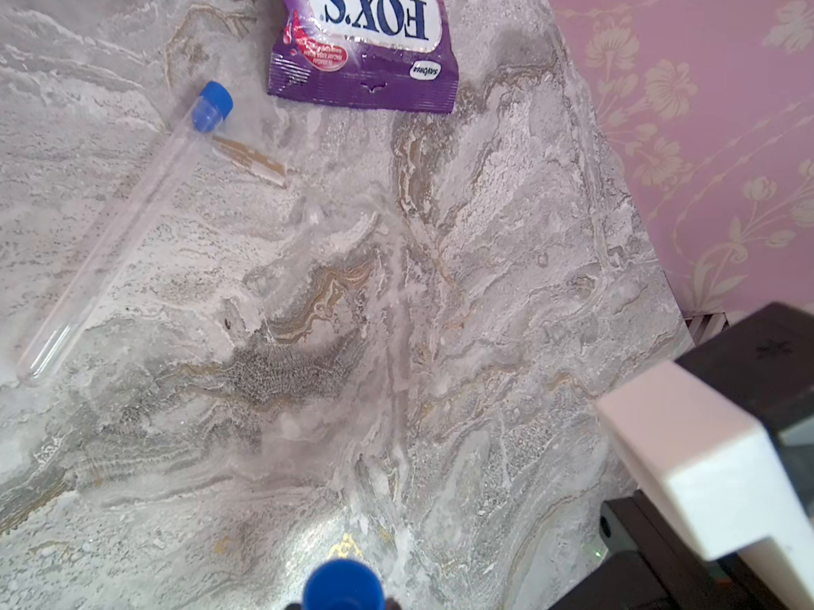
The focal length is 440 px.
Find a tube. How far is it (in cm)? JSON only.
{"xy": [175, 160], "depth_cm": 22.1}
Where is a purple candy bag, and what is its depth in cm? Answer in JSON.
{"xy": [363, 51], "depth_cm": 25.2}
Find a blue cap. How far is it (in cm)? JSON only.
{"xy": [341, 589], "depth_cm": 8.7}
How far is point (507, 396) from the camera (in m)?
0.334
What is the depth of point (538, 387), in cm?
35.0
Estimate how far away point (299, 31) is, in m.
0.231
